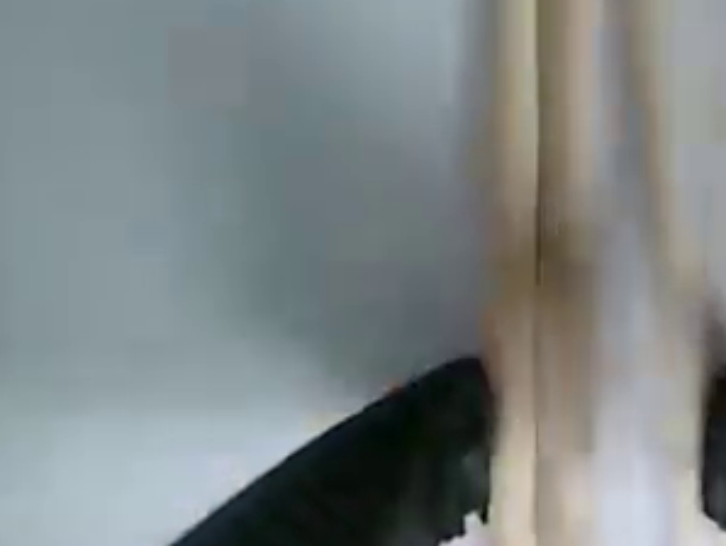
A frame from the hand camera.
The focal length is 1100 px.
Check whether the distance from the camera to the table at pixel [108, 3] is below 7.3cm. nope
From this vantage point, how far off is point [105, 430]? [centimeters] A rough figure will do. 15cm
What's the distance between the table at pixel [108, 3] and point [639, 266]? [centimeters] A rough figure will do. 7cm
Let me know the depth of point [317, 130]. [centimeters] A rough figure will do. 13cm
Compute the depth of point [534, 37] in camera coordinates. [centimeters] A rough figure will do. 13cm
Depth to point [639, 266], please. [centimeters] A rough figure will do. 14cm
